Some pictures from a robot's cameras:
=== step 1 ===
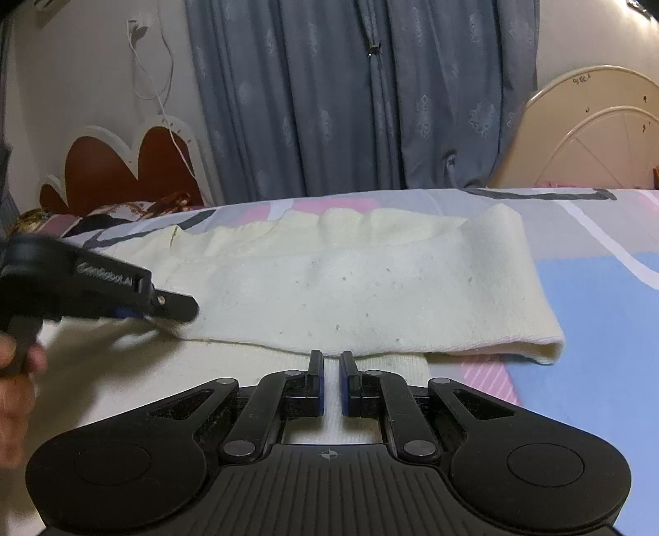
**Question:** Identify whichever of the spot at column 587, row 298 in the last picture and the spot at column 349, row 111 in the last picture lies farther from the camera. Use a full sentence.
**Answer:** Comparing how far the spot at column 587, row 298 in the last picture and the spot at column 349, row 111 in the last picture are from the camera, the farther is the spot at column 349, row 111 in the last picture.

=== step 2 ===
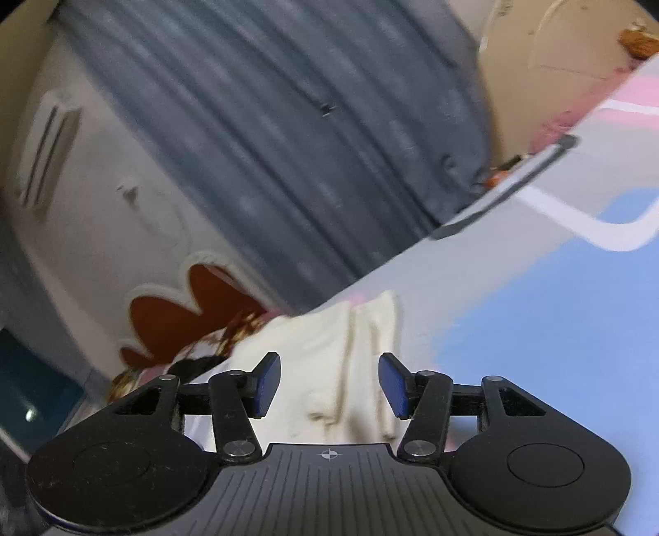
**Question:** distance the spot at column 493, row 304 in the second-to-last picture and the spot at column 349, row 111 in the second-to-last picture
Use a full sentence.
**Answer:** The 3D distance between the spot at column 493, row 304 in the second-to-last picture and the spot at column 349, row 111 in the second-to-last picture comes to 1097 mm.

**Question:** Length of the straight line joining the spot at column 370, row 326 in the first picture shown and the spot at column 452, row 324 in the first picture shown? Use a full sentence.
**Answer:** Between the spot at column 370, row 326 in the first picture shown and the spot at column 452, row 324 in the first picture shown, the distance is 41 mm.

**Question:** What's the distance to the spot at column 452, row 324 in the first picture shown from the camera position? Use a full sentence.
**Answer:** The z-distance from the camera to the spot at column 452, row 324 in the first picture shown is 141 mm.

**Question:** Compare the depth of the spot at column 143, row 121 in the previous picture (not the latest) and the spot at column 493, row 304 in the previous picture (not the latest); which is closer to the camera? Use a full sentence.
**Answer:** Of the spot at column 143, row 121 in the previous picture (not the latest) and the spot at column 493, row 304 in the previous picture (not the latest), the lower depth value goes to the spot at column 493, row 304 in the previous picture (not the latest).

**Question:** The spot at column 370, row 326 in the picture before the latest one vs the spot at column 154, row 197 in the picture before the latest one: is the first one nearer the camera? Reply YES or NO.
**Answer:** YES

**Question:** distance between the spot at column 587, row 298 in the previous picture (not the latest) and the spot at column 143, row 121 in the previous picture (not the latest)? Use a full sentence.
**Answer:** The distance from the spot at column 587, row 298 in the previous picture (not the latest) to the spot at column 143, row 121 in the previous picture (not the latest) is 1619 mm.

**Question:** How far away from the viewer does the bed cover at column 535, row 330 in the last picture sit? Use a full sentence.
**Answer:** The camera is separated from the bed cover at column 535, row 330 in the last picture by 167 mm.

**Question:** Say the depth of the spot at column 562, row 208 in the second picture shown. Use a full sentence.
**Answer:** Seen from the camera, the spot at column 562, row 208 in the second picture shown lies at a depth of 216 mm.

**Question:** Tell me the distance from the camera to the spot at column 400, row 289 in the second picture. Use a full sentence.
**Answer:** The depth of the spot at column 400, row 289 in the second picture is 327 mm.

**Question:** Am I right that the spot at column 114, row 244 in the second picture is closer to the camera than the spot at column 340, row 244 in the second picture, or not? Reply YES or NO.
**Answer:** NO

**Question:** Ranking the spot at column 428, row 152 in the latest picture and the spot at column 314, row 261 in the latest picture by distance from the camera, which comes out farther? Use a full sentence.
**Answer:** Of the spot at column 428, row 152 in the latest picture and the spot at column 314, row 261 in the latest picture, the camera is farther from the spot at column 314, row 261 in the latest picture.

